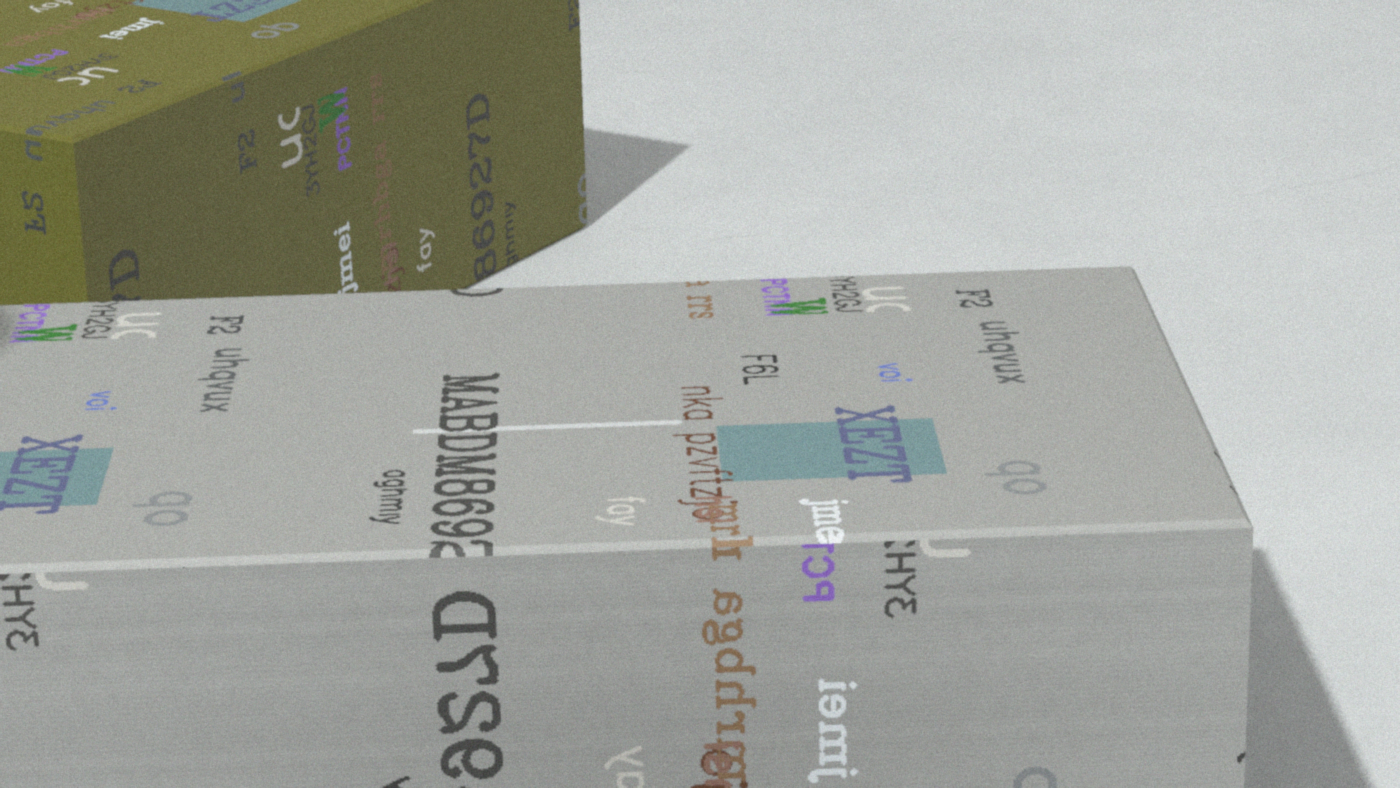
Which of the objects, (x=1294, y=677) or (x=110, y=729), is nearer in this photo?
(x=110, y=729)

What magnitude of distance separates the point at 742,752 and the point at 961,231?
11.80 inches

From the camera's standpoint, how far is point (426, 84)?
64.8 centimetres

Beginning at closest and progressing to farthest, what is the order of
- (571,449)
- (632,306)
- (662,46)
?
(571,449), (632,306), (662,46)

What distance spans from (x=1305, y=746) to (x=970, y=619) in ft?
0.335

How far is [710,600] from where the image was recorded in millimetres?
402

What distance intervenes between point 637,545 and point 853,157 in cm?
35.1

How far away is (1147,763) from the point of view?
411 mm

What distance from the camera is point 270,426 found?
1.426ft

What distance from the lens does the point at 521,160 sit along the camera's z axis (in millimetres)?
679

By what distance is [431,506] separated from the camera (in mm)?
410

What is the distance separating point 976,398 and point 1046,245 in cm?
25.3

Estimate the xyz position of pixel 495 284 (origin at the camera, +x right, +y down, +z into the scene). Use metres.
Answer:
(-0.039, -0.021, 0.673)

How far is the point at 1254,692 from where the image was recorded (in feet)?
1.654

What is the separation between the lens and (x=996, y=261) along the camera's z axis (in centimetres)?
67.9

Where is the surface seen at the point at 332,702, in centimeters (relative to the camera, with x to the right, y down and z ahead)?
(-4.2, 3.5, 40.4)

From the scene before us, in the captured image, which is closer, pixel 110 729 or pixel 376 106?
pixel 110 729

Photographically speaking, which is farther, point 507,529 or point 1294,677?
point 1294,677

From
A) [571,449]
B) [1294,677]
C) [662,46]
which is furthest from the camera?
[662,46]

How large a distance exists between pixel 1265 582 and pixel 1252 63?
0.931 feet

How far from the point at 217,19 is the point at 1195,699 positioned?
11.24 inches

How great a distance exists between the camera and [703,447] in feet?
1.394

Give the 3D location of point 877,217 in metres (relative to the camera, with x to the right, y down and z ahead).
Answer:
(0.035, -0.035, 0.705)
